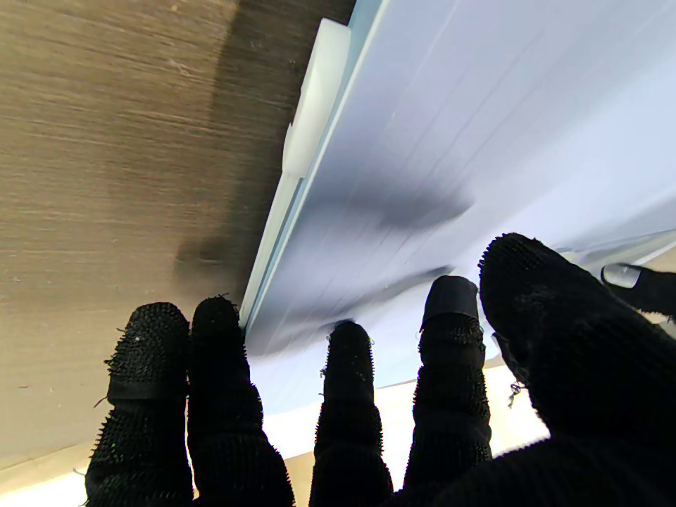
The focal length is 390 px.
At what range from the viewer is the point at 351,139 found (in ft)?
0.30

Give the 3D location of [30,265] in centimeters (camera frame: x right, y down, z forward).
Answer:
(-9.6, 0.4, 11.9)

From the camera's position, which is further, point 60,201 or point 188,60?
point 60,201

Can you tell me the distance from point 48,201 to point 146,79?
0.05 metres

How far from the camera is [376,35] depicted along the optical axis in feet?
0.23

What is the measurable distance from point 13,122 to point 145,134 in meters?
0.03

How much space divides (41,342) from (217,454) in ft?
0.39

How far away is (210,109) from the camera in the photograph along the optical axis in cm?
8.8

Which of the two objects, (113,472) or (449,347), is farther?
(449,347)

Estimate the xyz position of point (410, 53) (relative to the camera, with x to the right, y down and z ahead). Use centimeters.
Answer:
(1.4, -3.9, 7.6)

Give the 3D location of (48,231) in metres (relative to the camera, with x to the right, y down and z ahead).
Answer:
(-0.083, -0.006, 0.109)

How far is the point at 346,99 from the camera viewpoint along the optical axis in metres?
0.08

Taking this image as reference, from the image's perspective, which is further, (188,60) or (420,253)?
(420,253)

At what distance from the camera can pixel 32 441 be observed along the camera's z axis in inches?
11.81

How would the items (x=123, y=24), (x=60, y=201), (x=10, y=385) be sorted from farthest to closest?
(x=10, y=385), (x=60, y=201), (x=123, y=24)

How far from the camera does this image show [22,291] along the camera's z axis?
12.9 cm

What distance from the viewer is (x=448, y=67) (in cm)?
8.1

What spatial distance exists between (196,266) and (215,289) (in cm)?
2.1

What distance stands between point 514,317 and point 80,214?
112 millimetres

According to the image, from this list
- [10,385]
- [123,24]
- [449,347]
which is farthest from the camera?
[10,385]

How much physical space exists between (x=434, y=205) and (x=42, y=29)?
0.10 metres

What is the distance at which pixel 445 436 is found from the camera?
11.3 cm

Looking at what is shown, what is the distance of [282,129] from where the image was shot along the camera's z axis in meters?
0.10
